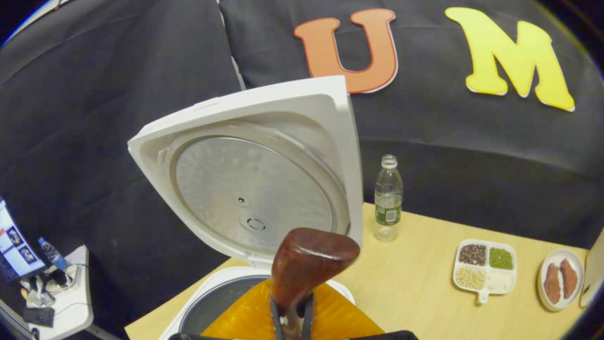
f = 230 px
The picture puts the spot at (333, 203) at a depth of 181 millimeters.
Along the camera's viewing axis, the spot at (234, 222) is 245 millimeters out.
Between the spot at (155, 337) and the wooden spoon near (305, 269), the one that comes first in depth is the wooden spoon near (305, 269).
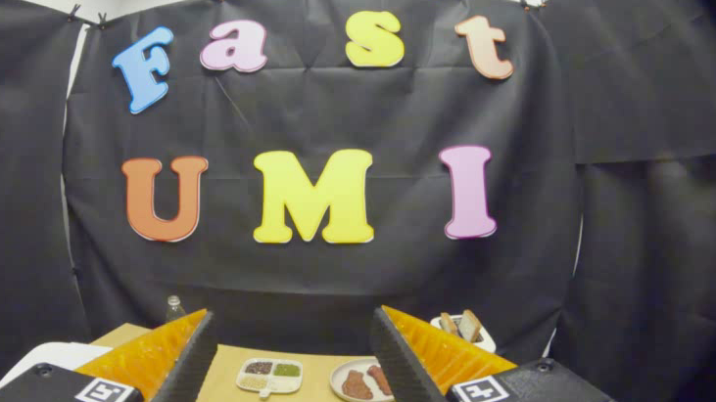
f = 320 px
The picture puts the white toaster near (468, 327) at a depth of 672 millimeters.
Along the camera's viewing axis, the spot at (543, 310) is 932 millimeters out.
Between the spot at (242, 355) and the spot at (367, 25), the one that comes first in depth is the spot at (242, 355).
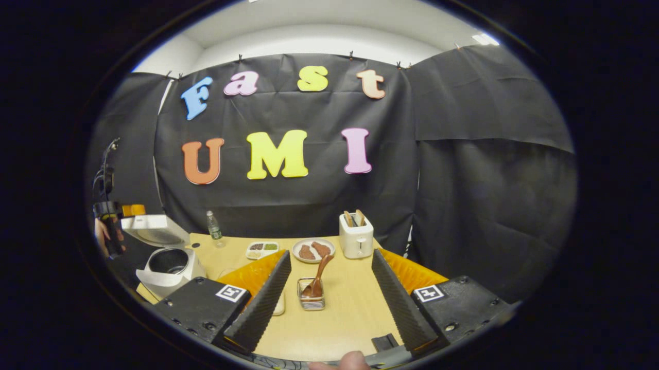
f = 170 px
The picture puts the small divided dish near (262, 250) at a depth of 705 millimeters.
Along the camera's viewing axis, the toaster near (356, 237) is 636 millimeters out.
Between the pale tabletop near (350, 308) and the spot at (450, 126), the one that comes first in depth is the pale tabletop near (350, 308).
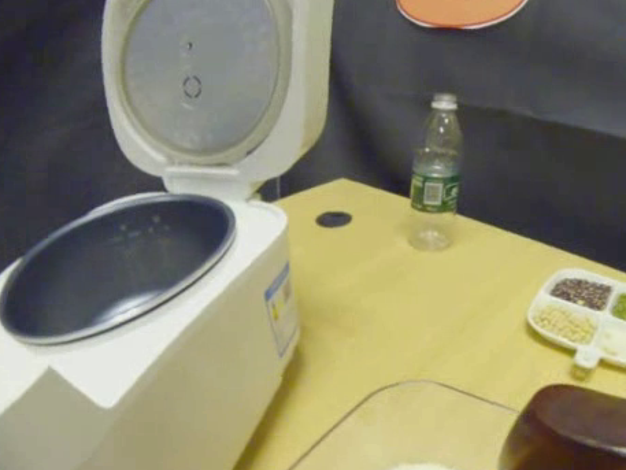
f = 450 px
The picture puts the wooden table near (421, 307) at a depth of 464 millimeters.
Along the camera's viewing axis, the wooden spoon near (585, 443) is 59 millimeters out.
Between the spot at (421, 47) and the spot at (184, 433), the one that comes first in depth is the spot at (184, 433).
